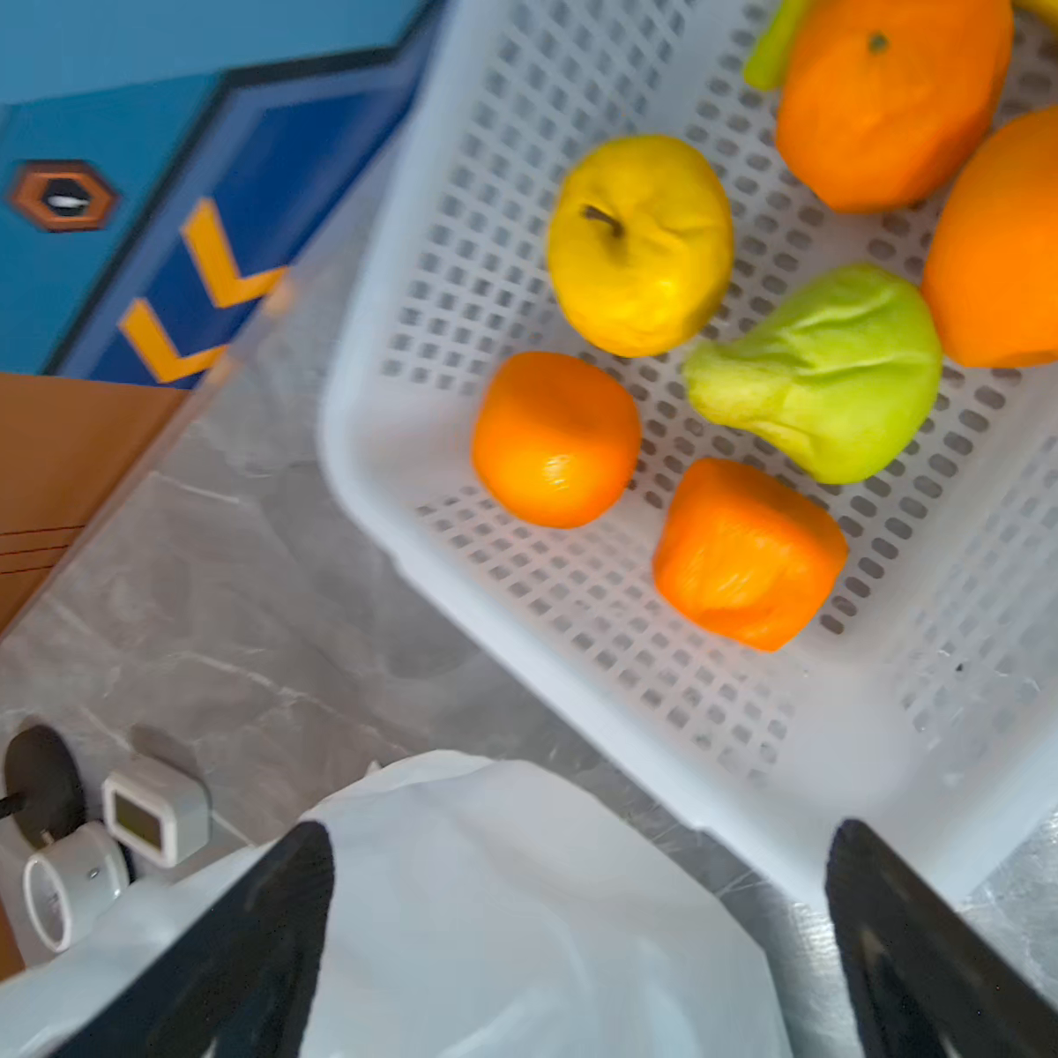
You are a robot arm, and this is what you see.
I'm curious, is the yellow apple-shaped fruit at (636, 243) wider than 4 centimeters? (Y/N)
Y
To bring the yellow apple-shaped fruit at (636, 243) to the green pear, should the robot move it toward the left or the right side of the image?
Right
